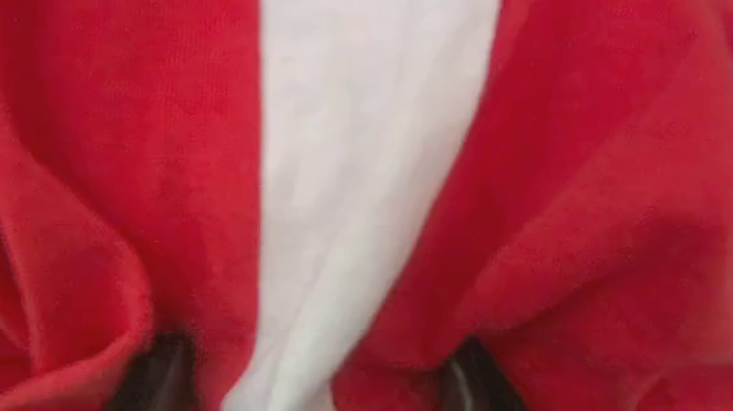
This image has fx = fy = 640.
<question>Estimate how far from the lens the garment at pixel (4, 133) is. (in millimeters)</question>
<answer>80 millimeters</answer>
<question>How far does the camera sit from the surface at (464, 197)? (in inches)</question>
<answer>3.4 inches</answer>
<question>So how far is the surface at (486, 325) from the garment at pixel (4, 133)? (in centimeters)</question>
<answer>6.8 centimeters</answer>
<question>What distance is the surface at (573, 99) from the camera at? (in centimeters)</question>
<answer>8.4 centimeters</answer>
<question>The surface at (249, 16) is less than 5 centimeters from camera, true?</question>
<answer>no</answer>
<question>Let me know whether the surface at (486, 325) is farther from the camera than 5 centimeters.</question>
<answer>yes</answer>
